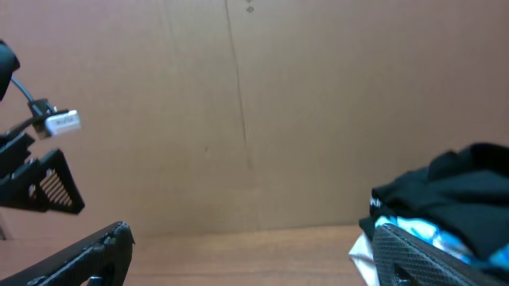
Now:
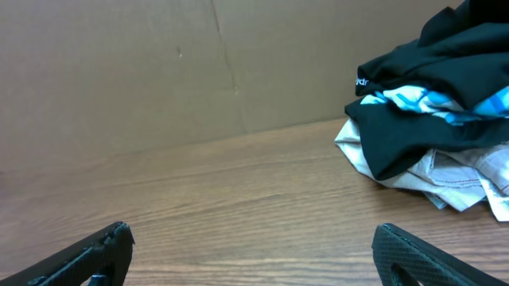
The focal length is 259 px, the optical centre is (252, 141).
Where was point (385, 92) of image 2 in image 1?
[399, 220]
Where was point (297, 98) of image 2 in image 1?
[311, 202]
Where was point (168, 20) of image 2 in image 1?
[201, 124]
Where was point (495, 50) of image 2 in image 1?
[499, 203]
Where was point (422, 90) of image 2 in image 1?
[435, 229]
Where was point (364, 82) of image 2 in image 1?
[378, 203]
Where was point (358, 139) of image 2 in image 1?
[373, 259]
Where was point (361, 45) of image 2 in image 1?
[373, 161]
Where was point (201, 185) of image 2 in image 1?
out of view
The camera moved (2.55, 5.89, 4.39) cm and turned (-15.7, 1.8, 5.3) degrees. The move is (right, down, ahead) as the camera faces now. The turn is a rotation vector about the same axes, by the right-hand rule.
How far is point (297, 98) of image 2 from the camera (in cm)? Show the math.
In image 1: (311, 202)
Lens distortion: small
Without the rotation = (311, 202) rotated by (15.7, -1.8, -5.3) degrees = (303, 125)
Shift in y = 125 - 98 = 27 px
Pixels from centre = 125 - 141 = -16 px
Depth = (focal length * move down - pixels from centre * move ahead) / shift = (259 * 5.89 - (-16) * 4.39) / 27 = (1525.51 - (-70.24)) / 27 = 1595.75 / 27 = 59.1 cm
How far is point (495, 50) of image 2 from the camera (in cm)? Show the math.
In image 1: (499, 203)
Lens distortion: small
Without the rotation = (499, 203) rotated by (15.7, -1.8, -5.3) degrees = (482, 109)
Shift in y = 109 - 50 = 59 px
Pixels from centre = 109 - 141 = -32 px
Depth = (focal length * move down - pixels from centre * move ahead) / shift = (259 * 5.89 - (-32) * 4.39) / 59 = (1525.51 - (-140.48)) / 59 = 1665.99 / 59 = 28.2 cm
